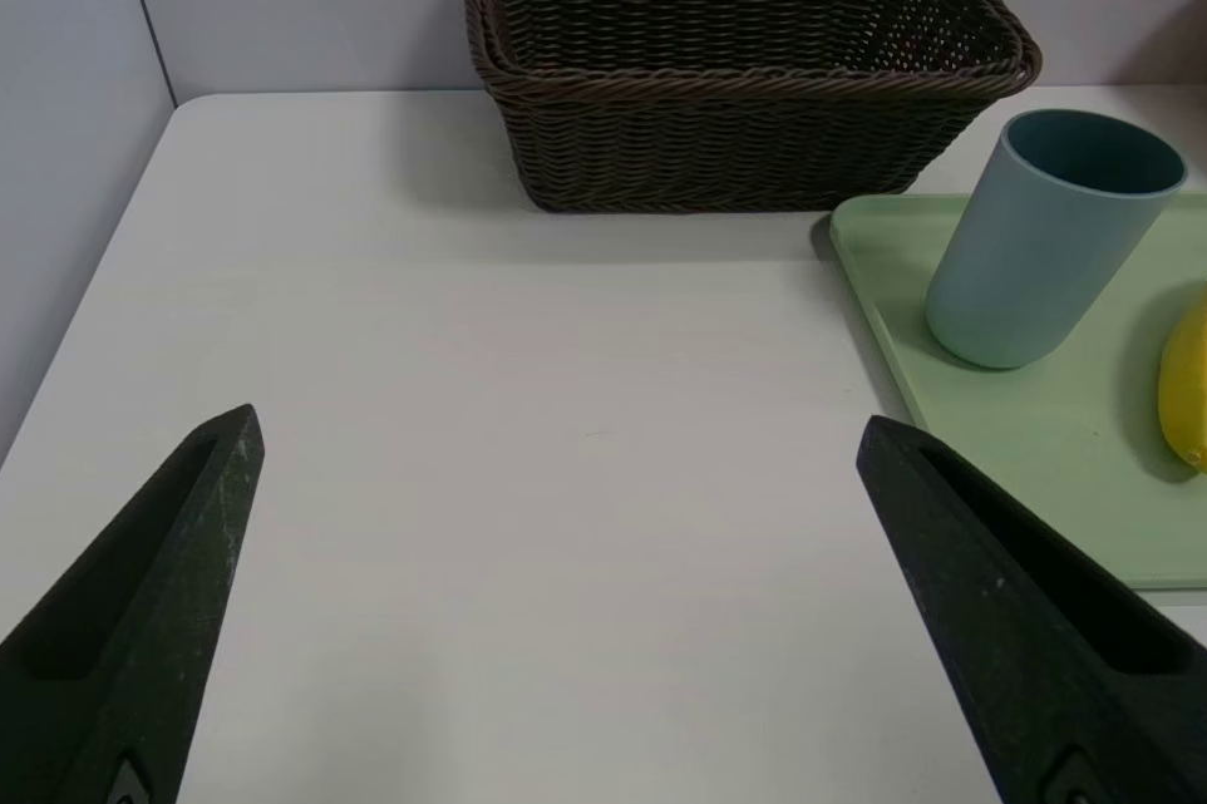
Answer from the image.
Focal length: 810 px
the depth at the blue-grey cup in mm?
382
What width must the gripper clear to close on the blue-grey cup in mm?
70
Judging from the image, how far is the tray at (1047, 422) from the blue-grey cup at (991, 324) in mm?
53
